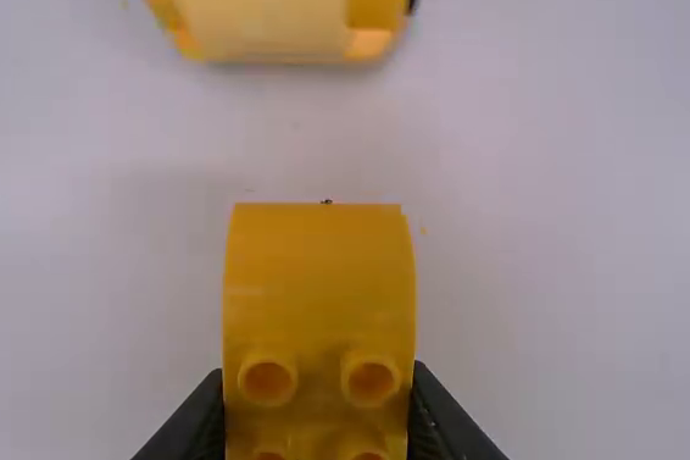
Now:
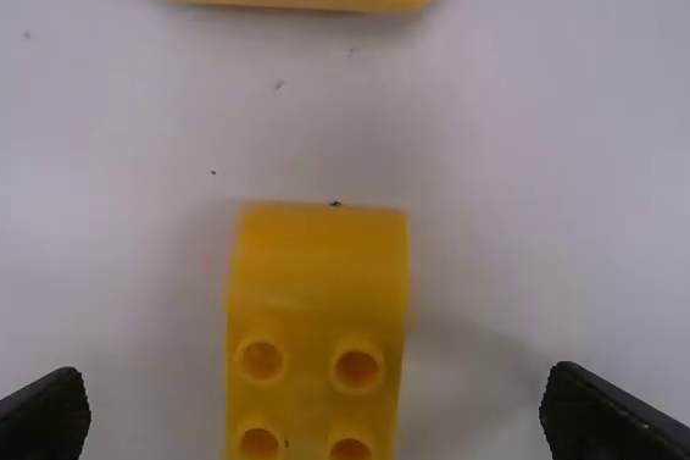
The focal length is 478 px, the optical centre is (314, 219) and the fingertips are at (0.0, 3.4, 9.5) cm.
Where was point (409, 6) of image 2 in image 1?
[371, 62]
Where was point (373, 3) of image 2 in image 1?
[342, 60]
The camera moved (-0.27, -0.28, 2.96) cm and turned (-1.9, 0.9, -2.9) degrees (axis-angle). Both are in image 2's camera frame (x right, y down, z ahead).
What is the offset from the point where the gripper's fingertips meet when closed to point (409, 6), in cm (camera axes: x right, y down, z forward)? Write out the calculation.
Same point in image 1: (371, 62)
Lens distortion: small
Without the rotation = (371, 62) rotated by (1.9, -0.9, 2.9) degrees = (372, 48)
Disparity in y = 48 − 6 = 42 px
Pixels from centre = 48 − 219 = -171 px
Depth = (focal length × move down − pixels from centre × move ahead) ÷ disparity = (478 × (-0.28) − (-171) × 2.96) ÷ 42 = (-133.84 − (-506.16)) ÷ 42 = 372.32 ÷ 42 = 8.9 cm
Right of the camera = (x − centre x) × depth ÷ focal length = (409 − 314) × 8.9 ÷ 478 = 1.8 cm
Down from the camera = (y − centre y) × depth ÷ focal length = (6 − 219) × 8.9 ÷ 478 = -4.0 cm
From the fingertips = (right, down, depth) − fingertips = (1.8, -4.0, 8.9) − (0.0, 3.4, 9.5) = (1.8, -7.4, -0.6) cm
Between the fingers? no
